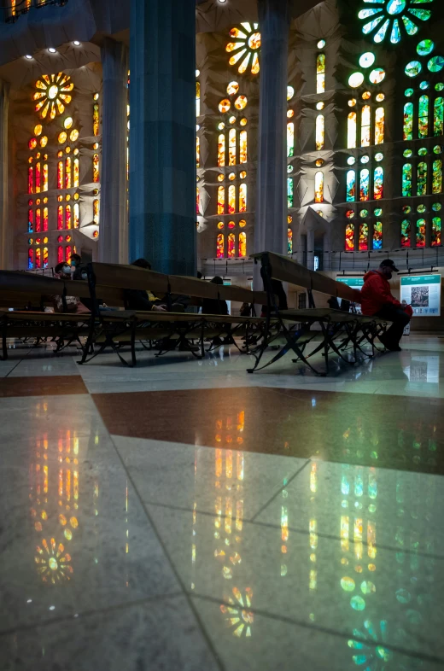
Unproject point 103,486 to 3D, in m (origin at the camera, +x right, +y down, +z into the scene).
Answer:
(-0.26, 0.33, 1.02)

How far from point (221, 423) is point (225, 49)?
31.9 m

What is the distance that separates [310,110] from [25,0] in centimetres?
1519

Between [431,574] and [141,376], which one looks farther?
[141,376]

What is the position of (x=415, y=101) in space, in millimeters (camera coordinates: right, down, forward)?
(10589, -12833, 25547)

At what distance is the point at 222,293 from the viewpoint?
5656 mm

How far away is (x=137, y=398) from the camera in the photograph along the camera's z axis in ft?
7.38

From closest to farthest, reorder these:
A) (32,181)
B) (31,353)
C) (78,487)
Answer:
(78,487) < (31,353) < (32,181)

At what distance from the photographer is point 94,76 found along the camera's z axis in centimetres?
2953

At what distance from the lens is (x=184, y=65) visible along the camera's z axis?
27.6 feet

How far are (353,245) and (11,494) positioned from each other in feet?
89.9

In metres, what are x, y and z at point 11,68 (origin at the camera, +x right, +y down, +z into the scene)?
(-11.02, -13.97, 24.42)

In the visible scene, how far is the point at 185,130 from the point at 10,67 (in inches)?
851

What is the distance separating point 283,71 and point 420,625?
18933 mm

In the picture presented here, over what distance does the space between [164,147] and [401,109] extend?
22735 millimetres

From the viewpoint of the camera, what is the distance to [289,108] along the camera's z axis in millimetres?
27625

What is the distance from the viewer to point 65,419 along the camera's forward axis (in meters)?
1.72

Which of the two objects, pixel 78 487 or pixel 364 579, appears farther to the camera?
pixel 78 487

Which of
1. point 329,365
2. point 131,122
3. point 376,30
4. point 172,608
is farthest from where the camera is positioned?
point 376,30

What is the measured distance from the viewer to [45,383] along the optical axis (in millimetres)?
2771

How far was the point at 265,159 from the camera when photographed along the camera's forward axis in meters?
17.1

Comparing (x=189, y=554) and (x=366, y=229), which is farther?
(x=366, y=229)

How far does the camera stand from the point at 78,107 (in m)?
31.2
